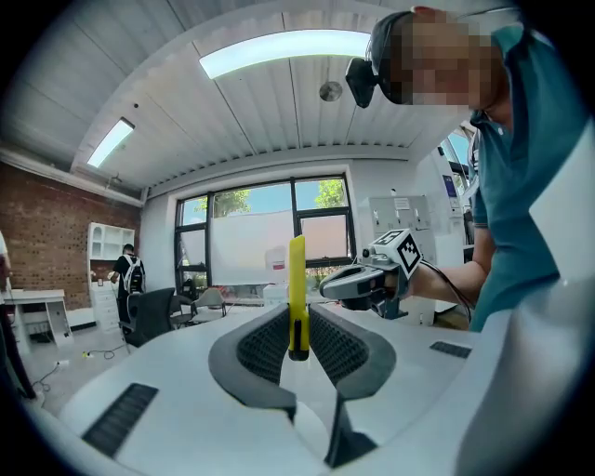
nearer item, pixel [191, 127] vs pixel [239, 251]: pixel [191, 127]
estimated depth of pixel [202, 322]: 171 cm
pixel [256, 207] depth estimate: 291 cm
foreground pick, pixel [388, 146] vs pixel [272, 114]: pixel [272, 114]
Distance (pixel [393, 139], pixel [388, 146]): 20 cm
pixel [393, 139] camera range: 212 cm
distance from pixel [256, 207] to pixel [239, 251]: 100 cm
